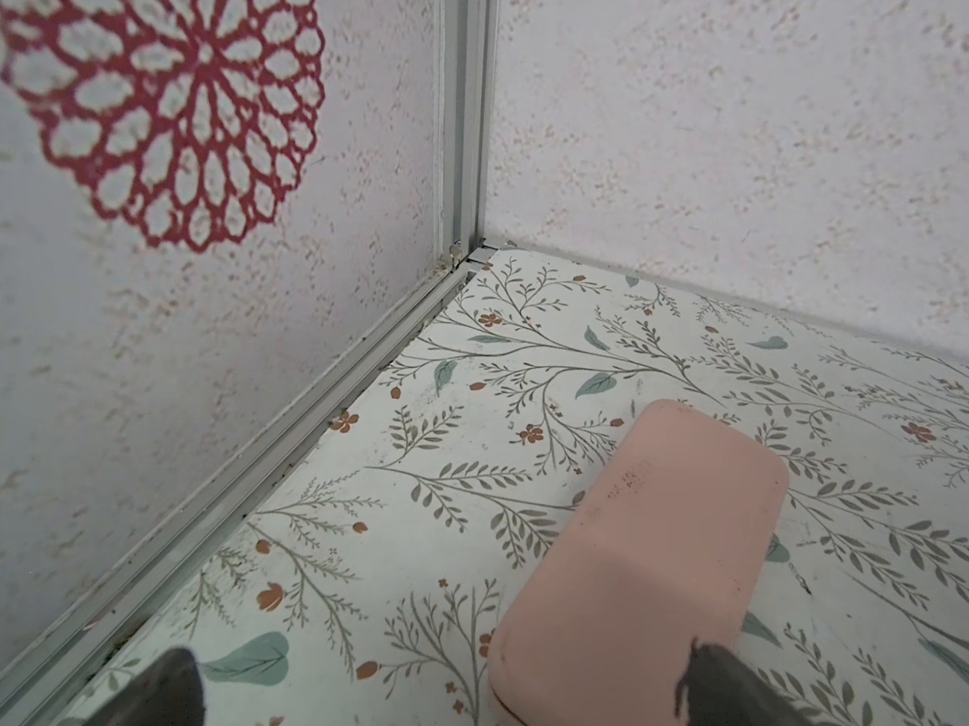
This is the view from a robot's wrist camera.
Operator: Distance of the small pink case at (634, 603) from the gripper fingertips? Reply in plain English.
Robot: Around 11.7 cm to the small pink case at (634, 603).
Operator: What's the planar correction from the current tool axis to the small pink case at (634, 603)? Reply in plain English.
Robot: The in-plane displacement from the gripper axis to the small pink case at (634, 603) amounts to 6.8 cm right and 6.3 cm down.
